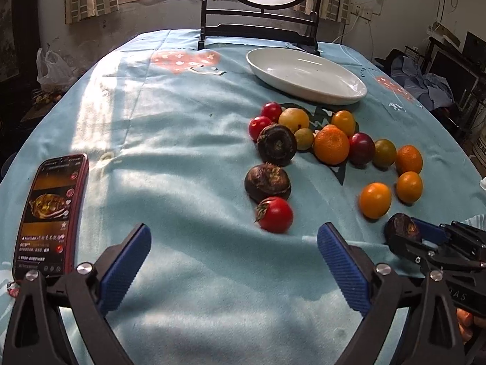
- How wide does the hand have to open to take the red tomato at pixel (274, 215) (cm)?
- 3.0 centimetres
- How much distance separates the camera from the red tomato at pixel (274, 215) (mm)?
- 159 millimetres
